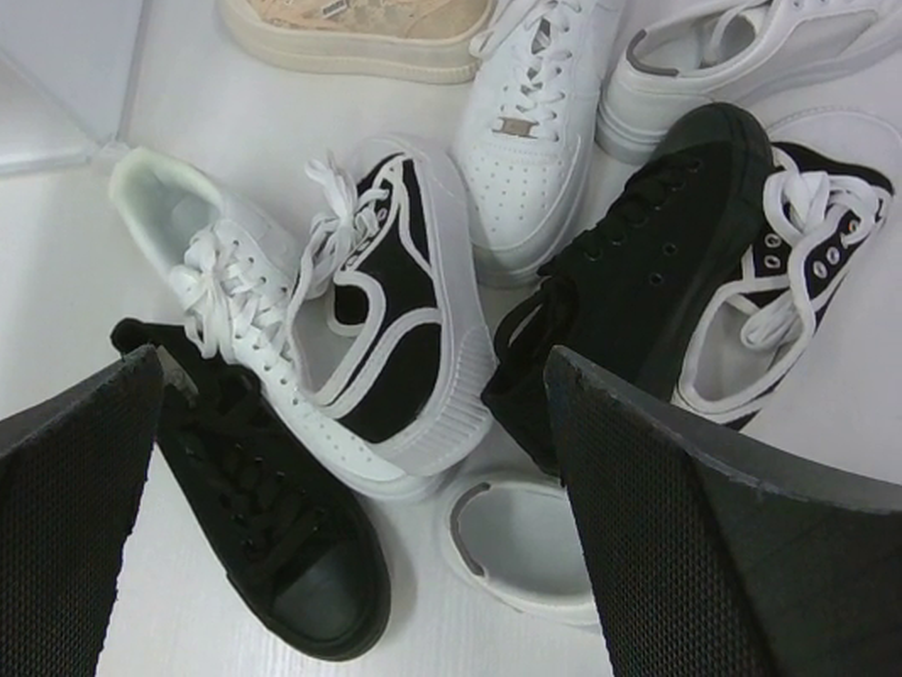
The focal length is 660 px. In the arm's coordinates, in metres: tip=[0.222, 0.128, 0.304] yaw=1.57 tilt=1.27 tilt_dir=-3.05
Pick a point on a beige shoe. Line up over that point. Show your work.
Beige shoe: pixel (385, 9)
Going straight down, the gripper lands at: (460, 458)
Gap right in the picture ~ -0.038 m
Gap up in the picture ~ 0.320 m
Picture right, in the arm's axes = (cos(yaw), sin(yaw)) = (cos(1.57), sin(1.57)) = (0.001, 1.000)
Picture up, in the arm's axes = (-sin(yaw), cos(yaw)) = (-1.000, 0.001)
Move = gap right * picture right + gap up * picture up = -0.038 * (0.001, 1.000) + 0.320 * (-1.000, 0.001) = (-0.320, -0.038) m
Goal = tip + move = (0.222, 0.128) + (-0.320, -0.038) = (-0.098, 0.090) m
Distance to move = sqrt((-0.320)**2 + (-0.038)**2) = 0.322 m
Lined up to begin with (within 0.02 m)? 0.322 >= 0.02, so no
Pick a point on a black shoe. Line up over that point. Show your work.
Black shoe: pixel (295, 542)
Going straight down, the gripper lands at: (460, 458)
Gap right in the picture ~ -0.104 m
Gap up in the picture ~ -0.037 m
Picture right, in the arm's axes = (cos(yaw), sin(yaw)) = (cos(1.57), sin(1.57)) = (0.001, 1.000)
Picture up, in the arm's axes = (-sin(yaw), cos(yaw)) = (-1.000, 0.001)
Move = gap right * picture right + gap up * picture up = -0.104 * (0.001, 1.000) + (-0.037) * (-1.000, 0.001) = (0.037, -0.104) m
Goal = tip + move = (0.222, 0.128) + (0.037, -0.104) = (0.259, 0.024) m
Distance to move = sqrt(0.037**2 + (-0.104)**2) = 0.110 m
Lined up to begin with (within 0.02 m)? 0.110 >= 0.02, so no
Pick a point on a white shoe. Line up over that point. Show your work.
White shoe: pixel (523, 143)
Going straight down, the gripper lands at: (460, 458)
Gap right in the picture ~ 0.047 m
Gap up in the picture ~ 0.191 m
Picture right, in the arm's axes = (cos(yaw), sin(yaw)) = (cos(1.57), sin(1.57)) = (0.001, 1.000)
Picture up, in the arm's axes = (-sin(yaw), cos(yaw)) = (-1.000, 0.001)
Move = gap right * picture right + gap up * picture up = 0.047 * (0.001, 1.000) + 0.191 * (-1.000, 0.001) = (-0.191, 0.047) m
Goal = tip + move = (0.222, 0.128) + (-0.191, 0.047) = (0.031, 0.175) m
Distance to move = sqrt((-0.191)**2 + 0.047**2) = 0.197 m
Lined up to begin with (within 0.02 m)? 0.197 >= 0.02, so no
